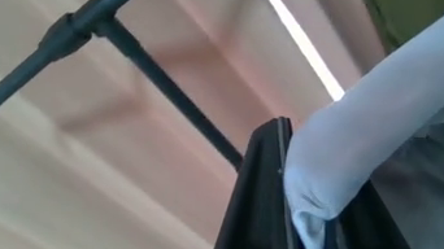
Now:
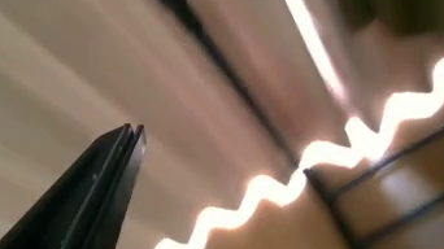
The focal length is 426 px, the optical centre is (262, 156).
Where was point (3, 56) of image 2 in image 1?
[127, 200]
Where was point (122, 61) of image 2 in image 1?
[221, 203]
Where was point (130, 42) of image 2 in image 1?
[229, 187]
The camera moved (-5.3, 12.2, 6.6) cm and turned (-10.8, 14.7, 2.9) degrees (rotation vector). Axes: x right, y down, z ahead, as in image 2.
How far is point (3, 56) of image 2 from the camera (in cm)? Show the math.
Same point in image 1: (127, 200)
Lens distortion: small
With the camera's turn undone = (127, 200) rotated by (10.8, -14.7, -2.9) degrees = (-6, 130)
Parallax in y = 130 - 56 = 74 px
Pixels from centre = 130 - 156 = -26 px
Depth = (focal length * move down - pixels from centre * move ahead) / parallax = (426 * 12.2 - (-26) * 6.6) / 74 = (5197.2 - (-171.6)) / 74 = 5368.8 / 74 = 72.6 cm
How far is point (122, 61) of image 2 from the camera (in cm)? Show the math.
Same point in image 1: (221, 203)
Lens distortion: small
With the camera's turn undone = (221, 203) rotated by (10.8, -14.7, -2.9) degrees = (106, 127)
Parallax in y = 127 - 61 = 66 px
Pixels from centre = 127 - 156 = -29 px
Depth = (focal length * move down - pixels from centre * move ahead) / parallax = (426 * 12.2 - (-29) * 6.6) / 66 = (5197.2 - (-191.4)) / 66 = 5388.6 / 66 = 81.6 cm
